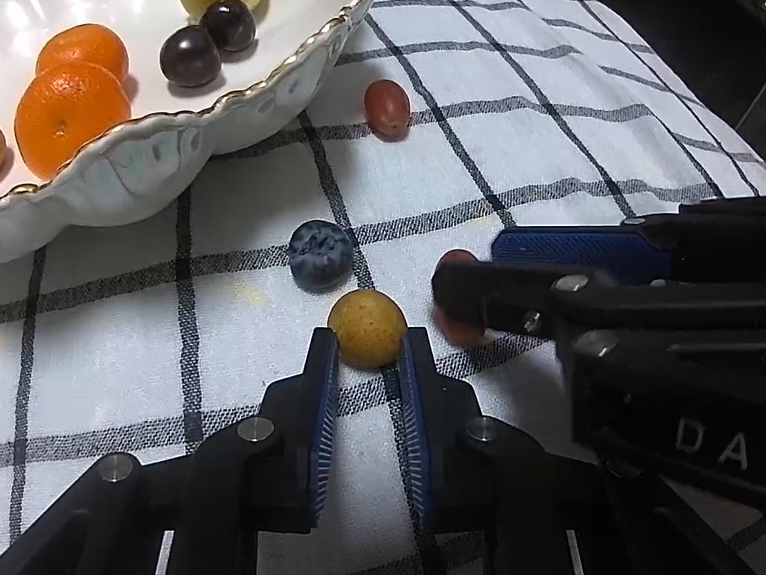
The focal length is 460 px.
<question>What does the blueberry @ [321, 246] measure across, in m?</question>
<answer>Approx. 0.020 m</answer>
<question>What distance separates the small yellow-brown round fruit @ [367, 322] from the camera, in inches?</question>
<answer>Approx. 4.8 in</answer>
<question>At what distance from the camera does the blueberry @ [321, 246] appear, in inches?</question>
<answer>Approx. 5.6 in</answer>
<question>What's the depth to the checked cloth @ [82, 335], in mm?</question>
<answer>Approx. 129 mm</answer>
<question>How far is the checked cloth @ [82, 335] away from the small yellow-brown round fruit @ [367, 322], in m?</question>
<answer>Approx. 0.095 m</answer>
